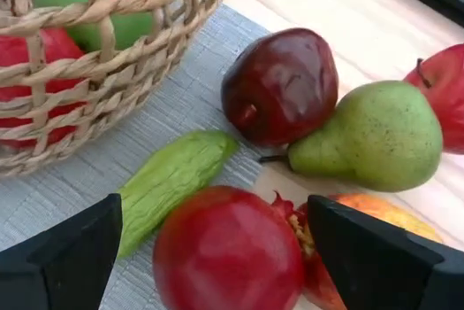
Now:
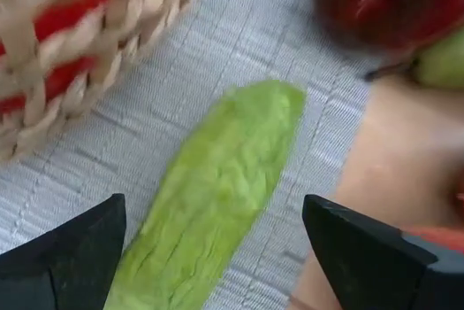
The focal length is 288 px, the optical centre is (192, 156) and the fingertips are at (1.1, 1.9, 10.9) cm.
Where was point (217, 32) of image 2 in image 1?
[167, 118]
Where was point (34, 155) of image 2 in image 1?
[32, 176]
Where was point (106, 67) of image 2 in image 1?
[84, 132]
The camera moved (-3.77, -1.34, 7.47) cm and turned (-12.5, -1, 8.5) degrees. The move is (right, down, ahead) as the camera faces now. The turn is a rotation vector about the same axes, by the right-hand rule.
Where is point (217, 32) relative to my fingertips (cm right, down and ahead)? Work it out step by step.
Match in image 1: (167, 118)
Lens distortion: small
Corrected for the turn = (167, 118) rotated by (12.5, 1, -8.5) degrees = (160, 56)
Shift in x = 160 - 217 = -57 px
Pixels from centre = 160 - 192 = -32 px
Depth = (focal length * move right - pixels from centre * move ahead) / shift = (288 * (-3.77) - (-32) * 7.47) / (-57) = (-1085.76 - (-239.04)) / (-57) = -846.72 / (-57) = 14.9 cm
Right of the camera = (x - centre x) * depth / focal length = (217 - 192) * 14.9 / 288 = 1.3 cm
Down from the camera = (y - centre y) * depth / focal length = (32 - 156) * 14.9 / 288 = -6.4 cm
Offset = (right, down, depth) - fingertips = (1.3, -6.4, 14.9) - (1.1, 1.9, 10.9) = (0.2, -8.3, 4.0) cm
If I closed now, would that point be between the fingertips? no
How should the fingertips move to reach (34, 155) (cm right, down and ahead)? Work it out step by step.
Match in image 1: (32, 176)
Lens distortion: small, but the point shifts too little to triangulate reliably
Depth ~ 13.6 cm
Right of the camera = (x - centre x) * depth / focal length = (34 - 192) * 13.6 / 288 = -7.5 cm
Down from the camera = (y - centre y) * depth / focal length = (155 - 156) * 13.6 / 288 = 0.0 cm
Offset = (right, down, depth) - fingertips = (-7.5, 0.0, 13.6) - (1.1, 1.9, 10.9) = (-8.6, -1.9, 2.7) cm
If I closed now, would that point be between the fingertips? no
